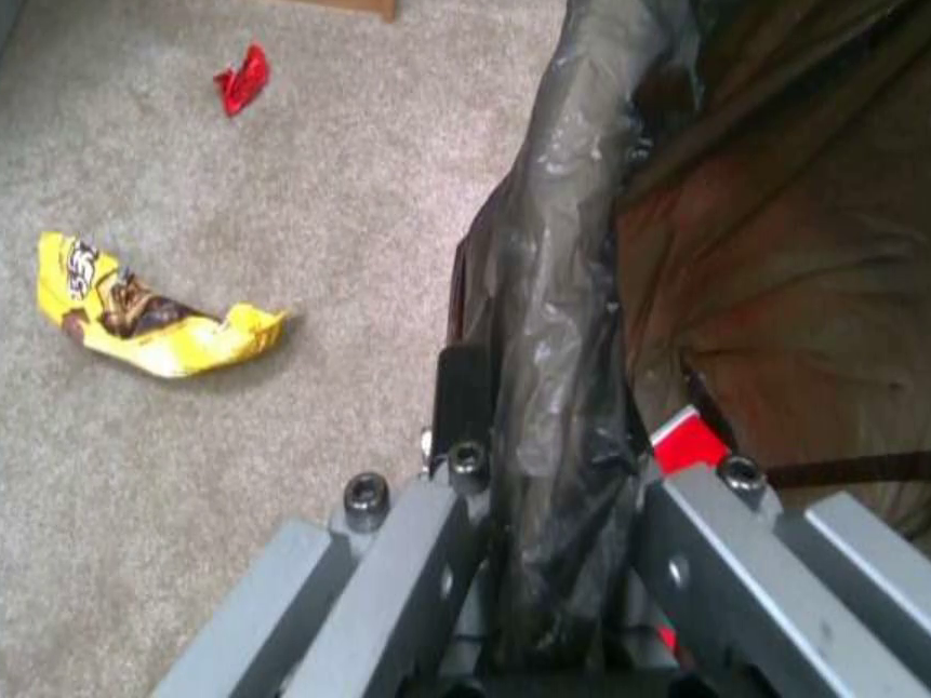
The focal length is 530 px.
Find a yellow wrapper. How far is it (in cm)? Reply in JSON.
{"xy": [149, 316], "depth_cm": 39.4}
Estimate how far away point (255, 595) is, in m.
0.078
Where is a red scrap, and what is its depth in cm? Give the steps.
Location: (240, 79)
Edge pixels: (221, 100), (266, 59)
Apparent size = √((266 − 221)² + (100 − 59)²) = 61 px
Physical size ≈ 6.5 cm
Distance from the camera = focal length × physical size ÷ apparent size = 530 × 6.5 ÷ 61 = 56.5 cm
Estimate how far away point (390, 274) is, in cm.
48.1
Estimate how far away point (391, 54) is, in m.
0.644
